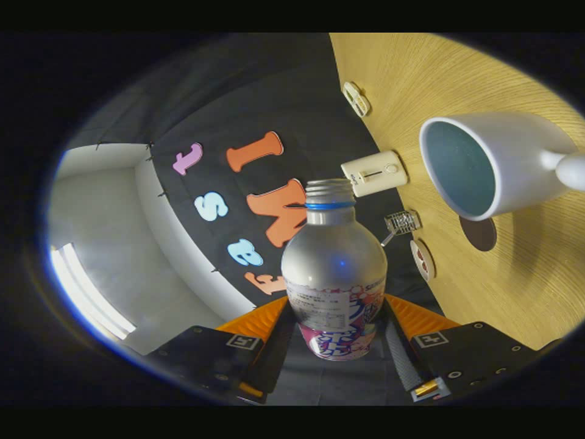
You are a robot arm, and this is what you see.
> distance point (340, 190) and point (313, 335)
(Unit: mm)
106
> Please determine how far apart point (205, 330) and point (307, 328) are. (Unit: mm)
66
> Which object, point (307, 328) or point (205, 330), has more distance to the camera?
point (307, 328)
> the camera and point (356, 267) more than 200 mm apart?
nope
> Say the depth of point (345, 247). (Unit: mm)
94
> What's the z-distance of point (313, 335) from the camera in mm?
110
